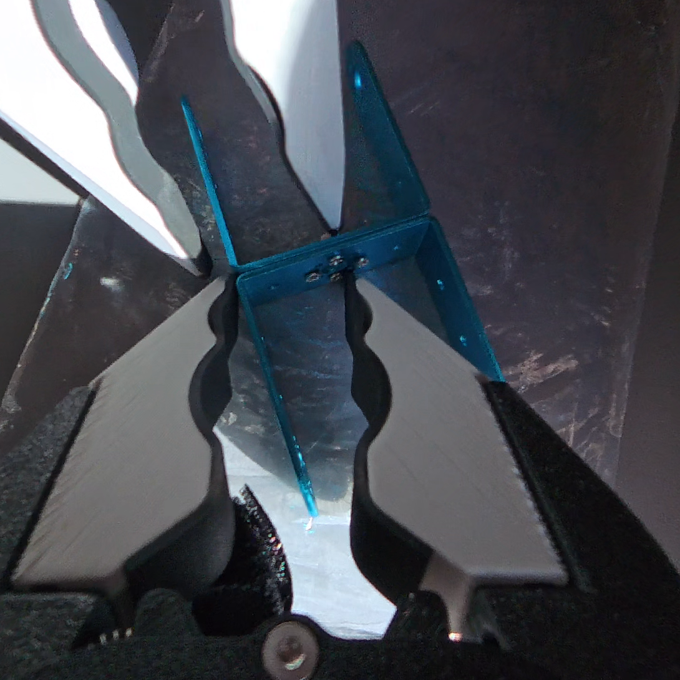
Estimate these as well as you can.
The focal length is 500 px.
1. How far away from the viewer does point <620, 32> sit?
It's 17.9 cm away.
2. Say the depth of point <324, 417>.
I'd estimate 14.9 cm.
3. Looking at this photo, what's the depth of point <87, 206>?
Roughly 15.9 cm.
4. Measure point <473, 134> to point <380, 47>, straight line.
About 4.5 cm, straight-line.
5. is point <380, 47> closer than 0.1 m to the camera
No.
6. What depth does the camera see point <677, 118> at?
The camera is 17.3 cm from point <677, 118>.
